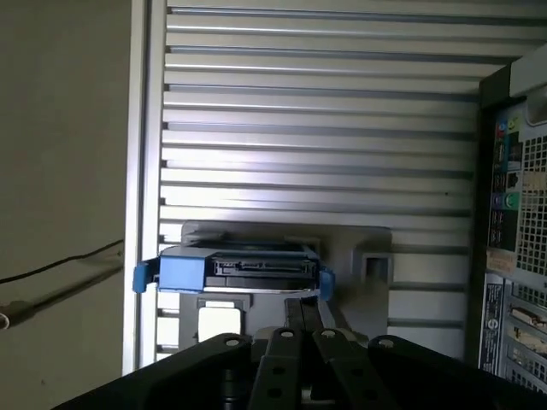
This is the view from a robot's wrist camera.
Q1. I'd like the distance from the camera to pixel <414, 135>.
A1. It's roughly 345 millimeters from the lens.

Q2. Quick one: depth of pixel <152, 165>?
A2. About 352 millimeters from the camera.

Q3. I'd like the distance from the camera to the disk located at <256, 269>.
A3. Around 200 millimeters.

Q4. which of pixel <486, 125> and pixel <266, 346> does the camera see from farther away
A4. It would be pixel <486, 125>.

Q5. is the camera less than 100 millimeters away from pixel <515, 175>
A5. No

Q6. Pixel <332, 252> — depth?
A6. It's 346 millimeters away.

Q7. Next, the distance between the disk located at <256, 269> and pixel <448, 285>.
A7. Around 248 millimeters.

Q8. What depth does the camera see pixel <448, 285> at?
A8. That's 349 millimeters.

